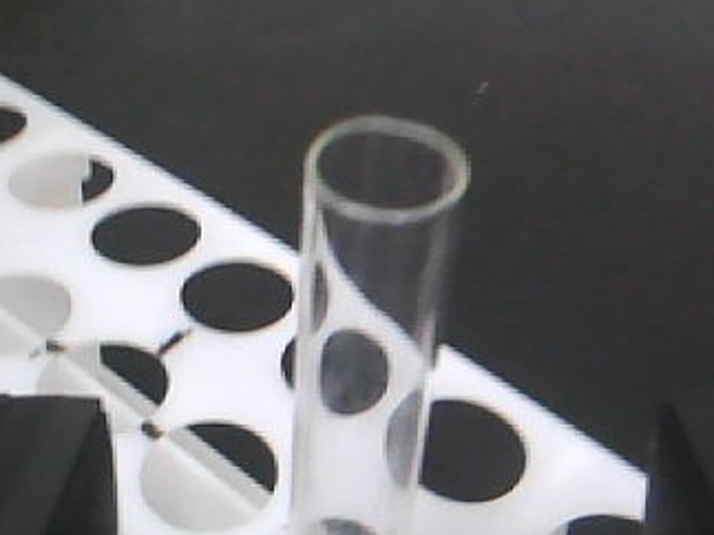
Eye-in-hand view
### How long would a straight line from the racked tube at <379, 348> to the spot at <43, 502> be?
51 mm

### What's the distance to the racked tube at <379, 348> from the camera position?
137 mm

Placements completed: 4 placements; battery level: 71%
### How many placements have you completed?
4 placements

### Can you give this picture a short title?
Clear Tube in a White Rack

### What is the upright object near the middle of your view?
A clear, open-topped tube

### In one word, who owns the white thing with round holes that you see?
Unknown

